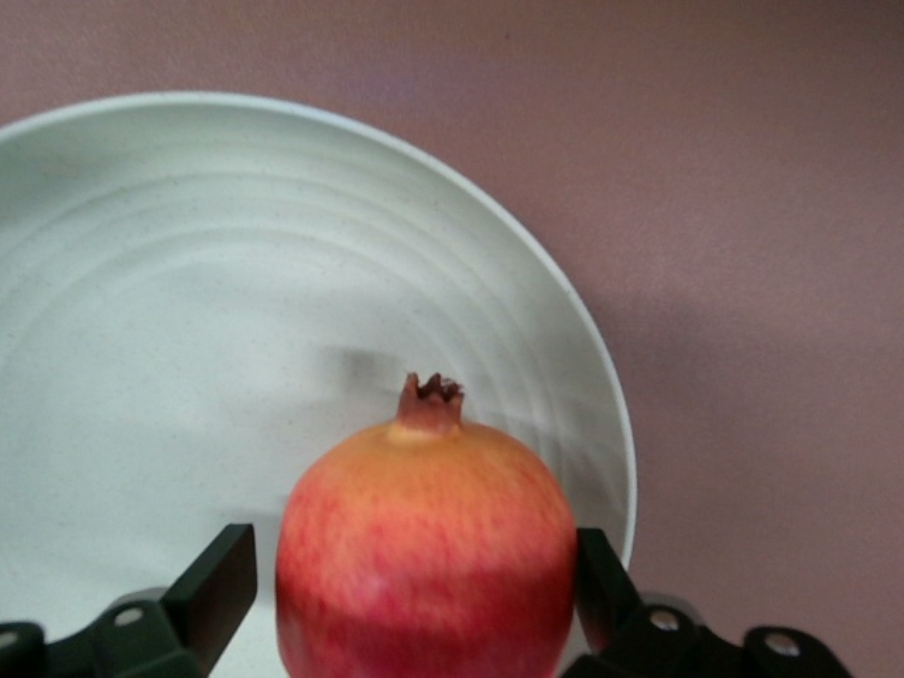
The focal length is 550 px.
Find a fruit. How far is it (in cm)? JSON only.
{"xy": [425, 554], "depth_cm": 11.2}
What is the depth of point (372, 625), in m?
0.110
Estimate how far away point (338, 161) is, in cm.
14.2
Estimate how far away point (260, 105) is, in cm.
12.5
